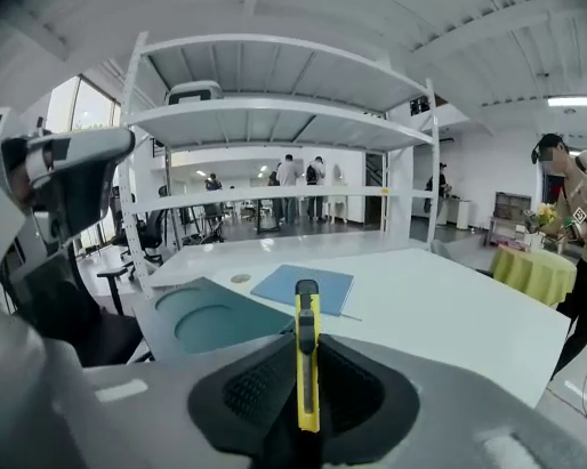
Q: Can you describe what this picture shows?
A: A gripper holds a yellow and black tool over a white table with flat items on it, in front of a metal shelving unit in a large, bright room.
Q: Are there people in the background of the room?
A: Yes, several people.
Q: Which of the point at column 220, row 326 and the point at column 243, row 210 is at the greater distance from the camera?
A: That would be the point at column 243, row 210.
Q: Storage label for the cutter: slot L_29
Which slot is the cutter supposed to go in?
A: Slot L_29
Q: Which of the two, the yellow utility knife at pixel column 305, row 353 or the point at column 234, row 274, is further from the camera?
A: The point at column 234, row 274 is further away.
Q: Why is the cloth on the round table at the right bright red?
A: The cloth on that table is actually yellow-green, not red.
